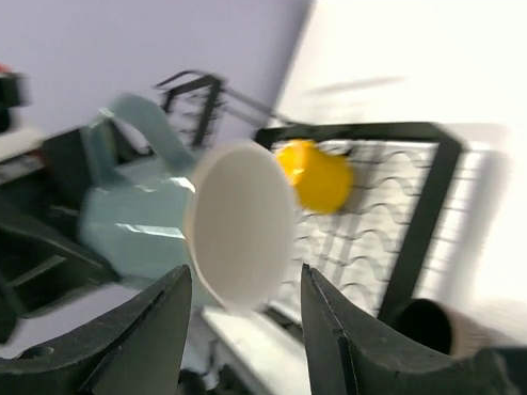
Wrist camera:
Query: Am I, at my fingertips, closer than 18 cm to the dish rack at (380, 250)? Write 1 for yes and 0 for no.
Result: 0
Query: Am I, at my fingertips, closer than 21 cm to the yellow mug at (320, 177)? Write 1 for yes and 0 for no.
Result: 0
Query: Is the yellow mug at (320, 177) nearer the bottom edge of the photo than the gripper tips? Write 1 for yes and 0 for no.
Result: 0
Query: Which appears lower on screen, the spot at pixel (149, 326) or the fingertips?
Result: the spot at pixel (149, 326)
